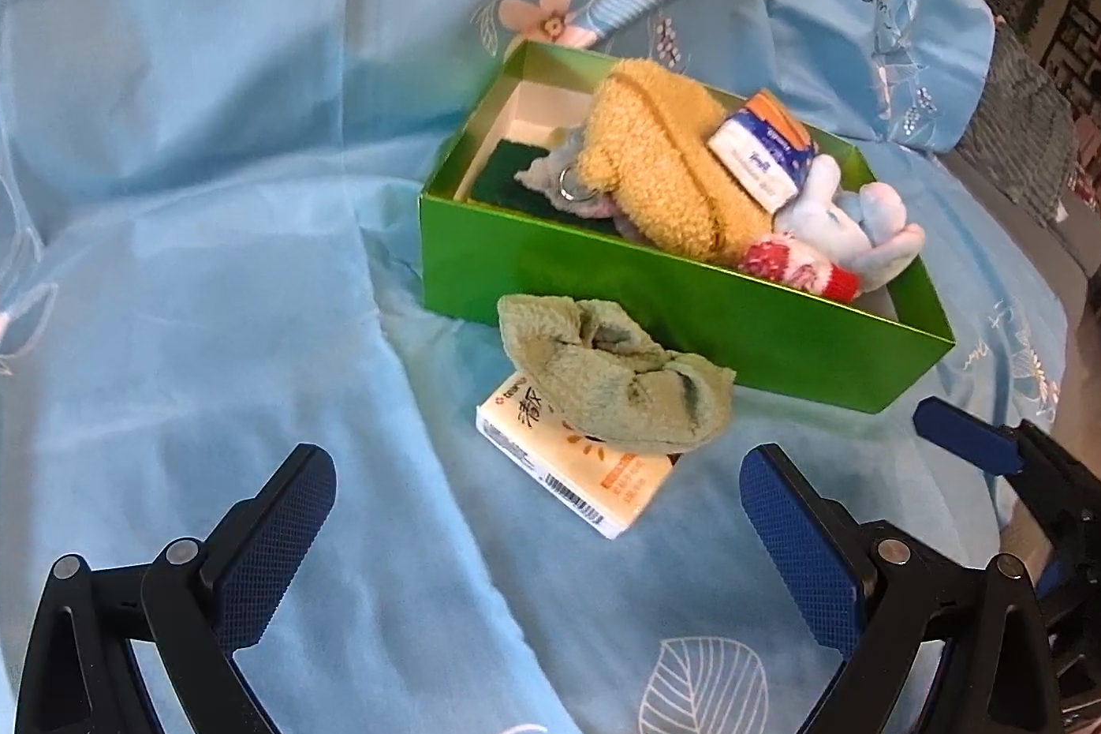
Input: Suppose a fan blew on the red-pink sock at <798, 260> from the side that faces the centre of the picture. Which way would it get pushed, right or left?
(A) right
(B) left
Output: A
Input: If you swept your eyes down from the top edge of the picture, which of the blue tissue pack at <761, 149> or the red-pink sock at <798, 260> would you come to first?
(A) the blue tissue pack
(B) the red-pink sock
Output: A
Input: Cropping away the upper part of the picture bit by bit, which of the yellow fuzzy pouch or the white tissue pack at <590, 477> is the last to remain?
(A) the white tissue pack
(B) the yellow fuzzy pouch
Output: A
Input: A hand sweeping in sideways from the right side of the frame would come level with which one first, the white tissue pack at <590, 477> or the red-pink sock at <798, 260>?
(A) the white tissue pack
(B) the red-pink sock
Output: B
